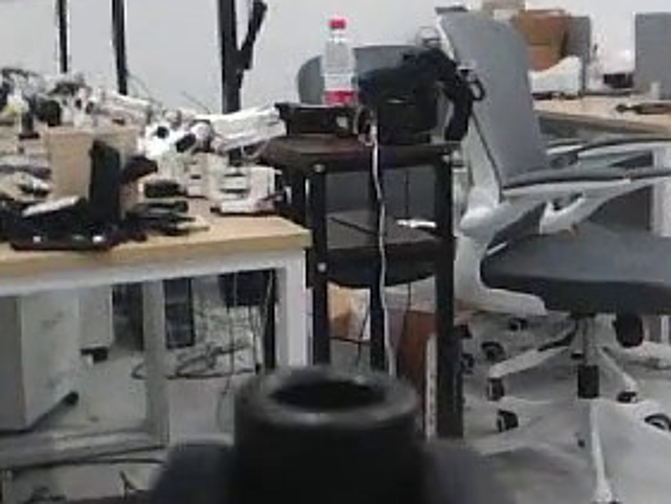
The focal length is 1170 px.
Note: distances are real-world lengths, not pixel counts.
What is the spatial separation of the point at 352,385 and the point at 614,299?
2.444m

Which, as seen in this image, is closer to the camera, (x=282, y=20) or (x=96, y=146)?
(x=96, y=146)

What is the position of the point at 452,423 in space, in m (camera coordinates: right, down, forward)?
(0.240, 0.353, 2.417)

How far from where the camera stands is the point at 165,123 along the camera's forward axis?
2.012 meters

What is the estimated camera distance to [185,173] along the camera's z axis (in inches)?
79.52

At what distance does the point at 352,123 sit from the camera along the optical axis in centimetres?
214.9

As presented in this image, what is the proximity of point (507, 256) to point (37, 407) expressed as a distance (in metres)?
1.271

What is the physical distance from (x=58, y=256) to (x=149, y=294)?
140.6 centimetres

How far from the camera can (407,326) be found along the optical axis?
8.663 ft

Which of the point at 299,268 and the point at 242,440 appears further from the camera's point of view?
the point at 299,268

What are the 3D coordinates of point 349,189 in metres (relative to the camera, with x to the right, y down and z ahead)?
(0.026, -0.113, 2.114)

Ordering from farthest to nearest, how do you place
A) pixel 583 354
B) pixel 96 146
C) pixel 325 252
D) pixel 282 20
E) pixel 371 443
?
pixel 282 20, pixel 583 354, pixel 325 252, pixel 96 146, pixel 371 443

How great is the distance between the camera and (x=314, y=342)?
2080 millimetres

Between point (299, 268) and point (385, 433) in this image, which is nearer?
point (385, 433)

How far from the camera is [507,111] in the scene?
2621 mm

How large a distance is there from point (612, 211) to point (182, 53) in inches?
62.16

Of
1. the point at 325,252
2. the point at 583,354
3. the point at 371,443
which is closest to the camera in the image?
the point at 371,443

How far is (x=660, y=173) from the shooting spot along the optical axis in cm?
302.5

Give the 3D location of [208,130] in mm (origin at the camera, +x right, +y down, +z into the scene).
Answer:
(-217, -209, 1990)

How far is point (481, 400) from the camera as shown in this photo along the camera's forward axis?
3.131 metres

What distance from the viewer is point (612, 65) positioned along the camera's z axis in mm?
4755

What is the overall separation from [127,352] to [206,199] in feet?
5.455

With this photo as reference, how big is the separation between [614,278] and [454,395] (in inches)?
16.80
